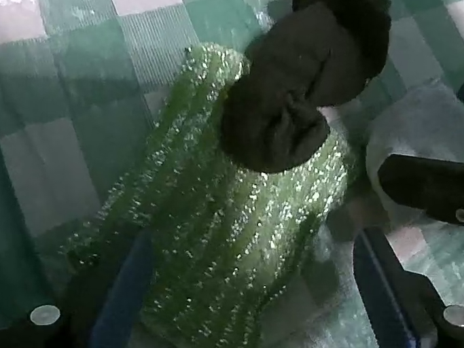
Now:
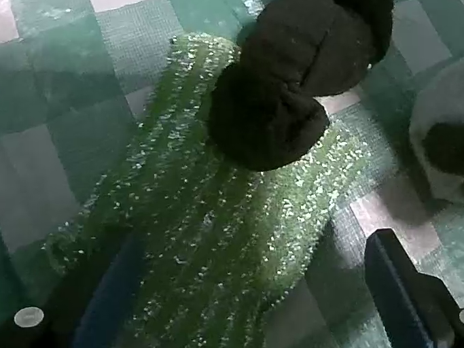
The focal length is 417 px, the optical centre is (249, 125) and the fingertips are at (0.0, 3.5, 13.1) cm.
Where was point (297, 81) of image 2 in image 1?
[302, 93]
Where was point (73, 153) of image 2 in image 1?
[94, 146]
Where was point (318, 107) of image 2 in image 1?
[320, 117]
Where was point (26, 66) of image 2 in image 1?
[52, 63]
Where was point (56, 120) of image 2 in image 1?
[79, 115]
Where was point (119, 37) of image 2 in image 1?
[140, 42]
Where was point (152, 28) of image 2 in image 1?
[169, 34]
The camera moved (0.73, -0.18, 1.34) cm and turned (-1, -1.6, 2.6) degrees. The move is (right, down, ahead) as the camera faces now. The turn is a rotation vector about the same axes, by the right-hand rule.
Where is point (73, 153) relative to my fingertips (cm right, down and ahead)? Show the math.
In image 1: (94, 146)
Lens distortion: too large to triangulate
Depth ~ 12.6 cm
Right of the camera ~ -5.7 cm
Down from the camera ~ 0.9 cm
From the fingertips = (right, down, depth) - fingertips = (-5.7, 0.9, 12.6) - (0.0, 3.5, 13.1) = (-5.7, -2.6, -0.5) cm
Is that point where the fingertips would close? no
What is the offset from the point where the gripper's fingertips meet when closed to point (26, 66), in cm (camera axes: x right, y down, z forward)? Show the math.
In image 1: (52, 63)
Lens distortion: too large to triangulate
Depth ~ 12.8 cm
Right of the camera ~ -7.7 cm
Down from the camera ~ -2.0 cm
From the fingertips = (right, down, depth) - fingertips = (-7.7, -2.0, 12.8) - (0.0, 3.5, 13.1) = (-7.7, -5.5, -0.3) cm
Is that point where the fingertips would close? no
